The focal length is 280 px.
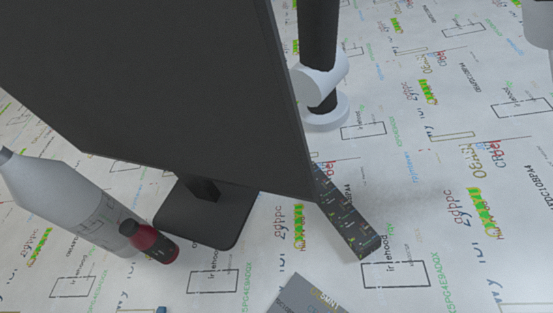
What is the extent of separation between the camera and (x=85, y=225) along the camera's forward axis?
490 millimetres

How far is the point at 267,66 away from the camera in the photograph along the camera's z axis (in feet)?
0.79

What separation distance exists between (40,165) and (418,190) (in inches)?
25.06

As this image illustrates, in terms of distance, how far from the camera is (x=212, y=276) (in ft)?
1.73

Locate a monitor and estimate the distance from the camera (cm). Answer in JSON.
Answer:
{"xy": [167, 99], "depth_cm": 33.6}

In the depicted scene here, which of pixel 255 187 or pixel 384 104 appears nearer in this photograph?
pixel 255 187

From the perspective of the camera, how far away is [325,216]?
546mm

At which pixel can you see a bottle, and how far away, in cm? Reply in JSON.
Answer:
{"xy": [149, 241], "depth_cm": 50.0}

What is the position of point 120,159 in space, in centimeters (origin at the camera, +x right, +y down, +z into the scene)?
(-32.3, 0.6, 58.4)

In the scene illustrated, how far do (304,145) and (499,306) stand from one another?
14.63 inches

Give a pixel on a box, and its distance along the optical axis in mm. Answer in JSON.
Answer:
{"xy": [346, 218], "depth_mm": 492}

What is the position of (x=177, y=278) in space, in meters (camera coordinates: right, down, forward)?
(-0.192, 0.235, 0.544)

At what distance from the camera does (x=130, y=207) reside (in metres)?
0.69

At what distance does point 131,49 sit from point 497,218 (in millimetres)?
585

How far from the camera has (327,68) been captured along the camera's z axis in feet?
1.86

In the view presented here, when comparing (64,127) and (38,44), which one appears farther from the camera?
(64,127)

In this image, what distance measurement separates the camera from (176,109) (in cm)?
34.8

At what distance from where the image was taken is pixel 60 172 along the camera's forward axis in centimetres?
44.4

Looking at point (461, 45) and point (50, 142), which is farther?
point (50, 142)

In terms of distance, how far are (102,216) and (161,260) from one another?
13.6cm
